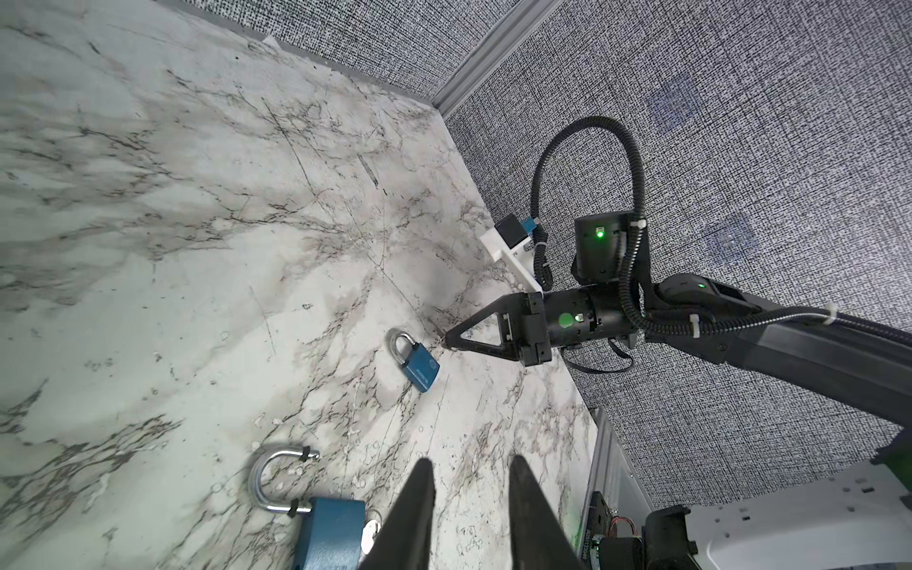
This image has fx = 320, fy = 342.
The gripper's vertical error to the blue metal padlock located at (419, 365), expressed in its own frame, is 5 inches down.
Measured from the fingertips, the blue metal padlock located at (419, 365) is 10 inches away.
